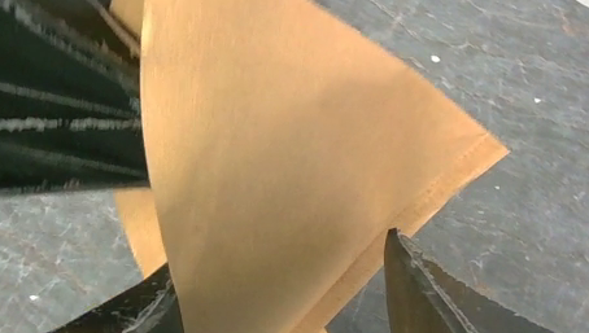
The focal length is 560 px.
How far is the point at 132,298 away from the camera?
0.10 metres

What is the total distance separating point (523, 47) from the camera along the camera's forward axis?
0.52 metres

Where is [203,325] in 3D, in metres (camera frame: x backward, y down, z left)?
(-0.120, 0.034, 0.020)

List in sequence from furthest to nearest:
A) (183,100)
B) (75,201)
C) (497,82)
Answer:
(497,82)
(75,201)
(183,100)

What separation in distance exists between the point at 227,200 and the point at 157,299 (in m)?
0.03

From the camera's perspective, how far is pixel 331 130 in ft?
0.42

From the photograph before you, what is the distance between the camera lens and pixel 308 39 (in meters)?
0.12

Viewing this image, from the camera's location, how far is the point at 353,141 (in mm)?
136

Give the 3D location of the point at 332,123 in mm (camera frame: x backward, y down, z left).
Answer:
(-129, -10, -9)

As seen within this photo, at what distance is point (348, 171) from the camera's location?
13.6 cm

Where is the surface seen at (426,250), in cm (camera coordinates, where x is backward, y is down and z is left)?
(-44.1, 6.7, -10.5)

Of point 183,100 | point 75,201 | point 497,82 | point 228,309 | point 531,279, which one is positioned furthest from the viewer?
point 497,82

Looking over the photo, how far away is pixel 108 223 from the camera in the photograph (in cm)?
46.4

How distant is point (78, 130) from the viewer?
0.13 meters

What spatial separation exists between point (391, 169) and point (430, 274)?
4.5 centimetres

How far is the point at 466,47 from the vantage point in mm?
525

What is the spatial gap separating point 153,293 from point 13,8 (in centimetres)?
5.5

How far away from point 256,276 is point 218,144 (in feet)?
0.11

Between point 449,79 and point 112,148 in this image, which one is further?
point 449,79

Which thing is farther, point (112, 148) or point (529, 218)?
point (529, 218)

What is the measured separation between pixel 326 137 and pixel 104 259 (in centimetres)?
36.8

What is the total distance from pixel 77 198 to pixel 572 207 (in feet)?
1.35
